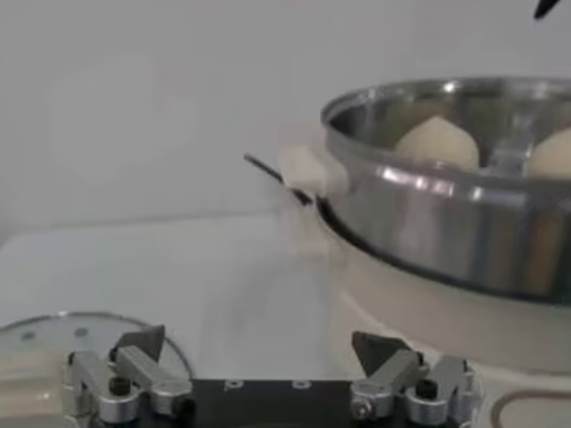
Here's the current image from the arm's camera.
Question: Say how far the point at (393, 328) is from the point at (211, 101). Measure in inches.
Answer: around 16.4 inches

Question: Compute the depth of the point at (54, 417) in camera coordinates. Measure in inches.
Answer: around 13.5 inches

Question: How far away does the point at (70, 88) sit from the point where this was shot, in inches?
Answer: around 23.1 inches

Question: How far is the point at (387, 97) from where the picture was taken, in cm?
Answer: around 44.2 centimetres

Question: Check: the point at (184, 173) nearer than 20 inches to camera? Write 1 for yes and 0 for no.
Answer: 0

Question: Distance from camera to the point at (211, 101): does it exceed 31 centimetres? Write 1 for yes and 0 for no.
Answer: 1

